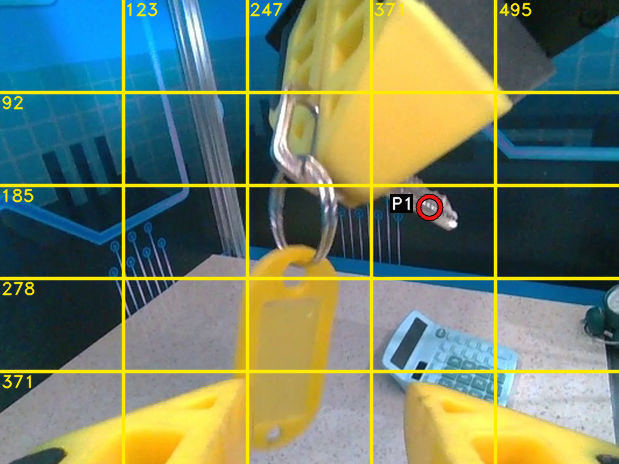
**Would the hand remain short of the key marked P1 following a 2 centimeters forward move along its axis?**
Yes.

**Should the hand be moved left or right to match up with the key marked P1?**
Right.

